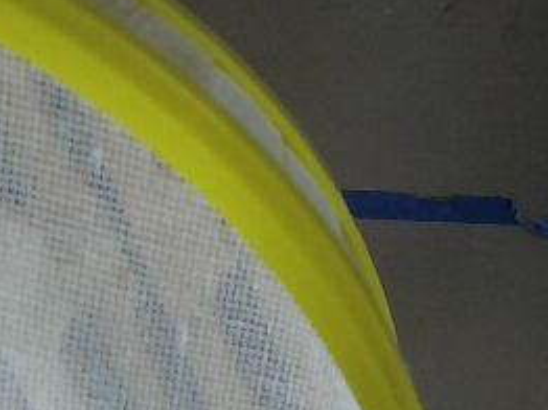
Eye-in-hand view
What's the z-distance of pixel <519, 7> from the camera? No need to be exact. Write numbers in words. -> two hundred ninety-five millimetres
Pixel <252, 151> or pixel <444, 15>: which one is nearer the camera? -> pixel <252, 151>
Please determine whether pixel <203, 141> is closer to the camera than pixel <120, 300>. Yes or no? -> yes
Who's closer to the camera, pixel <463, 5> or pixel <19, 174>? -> pixel <19, 174>
